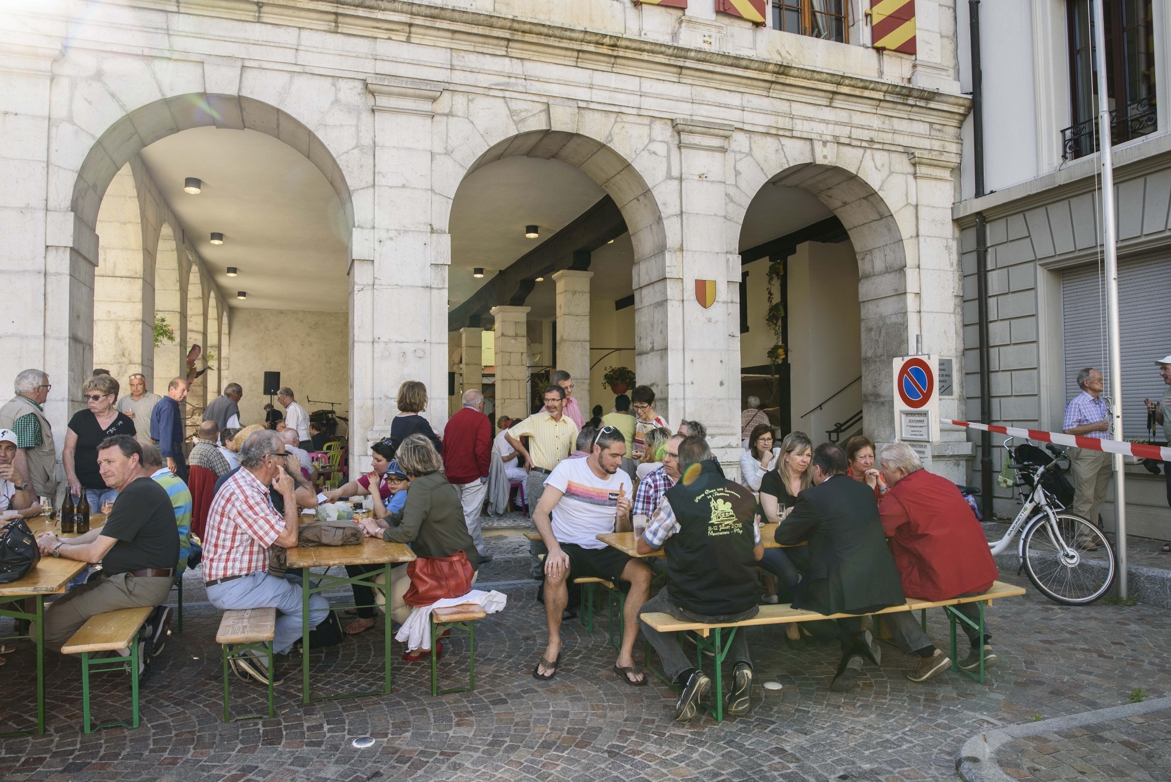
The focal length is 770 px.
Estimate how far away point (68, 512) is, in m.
4.949
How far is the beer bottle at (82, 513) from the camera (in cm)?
501.6
